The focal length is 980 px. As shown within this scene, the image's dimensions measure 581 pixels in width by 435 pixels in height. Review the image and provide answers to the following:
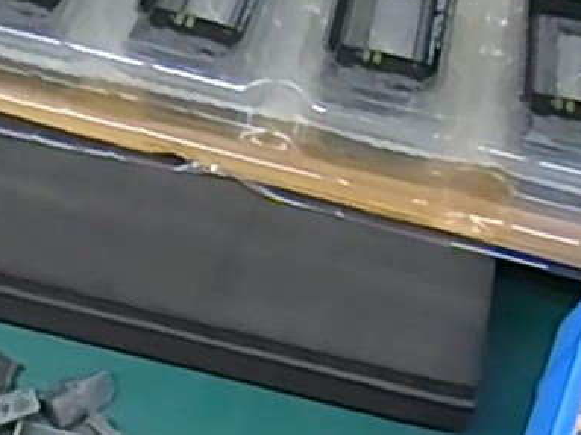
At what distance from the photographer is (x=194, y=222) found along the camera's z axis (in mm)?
305

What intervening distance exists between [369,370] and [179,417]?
0.221 ft

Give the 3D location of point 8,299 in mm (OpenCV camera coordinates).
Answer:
(-85, 25, 292)

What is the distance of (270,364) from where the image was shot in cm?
28.8

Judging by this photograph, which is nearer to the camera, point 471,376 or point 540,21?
point 471,376

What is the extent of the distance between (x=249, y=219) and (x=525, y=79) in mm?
96

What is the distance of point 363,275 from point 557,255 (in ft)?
0.19

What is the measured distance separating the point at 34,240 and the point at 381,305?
0.11 m

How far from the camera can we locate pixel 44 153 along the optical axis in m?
0.32

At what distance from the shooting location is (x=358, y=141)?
0.30 metres

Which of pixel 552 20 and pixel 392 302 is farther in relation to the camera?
pixel 552 20

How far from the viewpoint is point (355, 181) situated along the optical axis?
30.3 cm

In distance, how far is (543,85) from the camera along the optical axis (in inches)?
12.31

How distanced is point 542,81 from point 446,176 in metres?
0.05

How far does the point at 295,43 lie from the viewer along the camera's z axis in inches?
12.15

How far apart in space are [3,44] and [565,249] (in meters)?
0.18

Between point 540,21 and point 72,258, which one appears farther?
point 540,21

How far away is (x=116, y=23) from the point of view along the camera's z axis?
304 millimetres

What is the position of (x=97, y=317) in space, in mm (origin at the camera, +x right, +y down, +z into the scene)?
(-58, 30, 290)

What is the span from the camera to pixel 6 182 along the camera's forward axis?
0.31m

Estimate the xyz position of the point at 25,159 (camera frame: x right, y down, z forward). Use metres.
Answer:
(-0.086, -0.019, 0.313)
